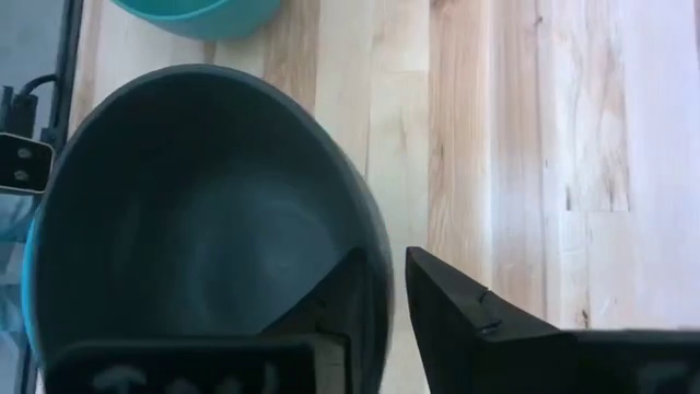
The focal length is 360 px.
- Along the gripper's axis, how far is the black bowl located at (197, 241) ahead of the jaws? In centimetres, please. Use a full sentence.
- For the fingertips to be even with the black bowl located at (197, 241), the arm must advance 4.9cm.
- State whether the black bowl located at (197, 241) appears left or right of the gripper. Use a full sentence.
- The black bowl located at (197, 241) lies to the gripper's left.
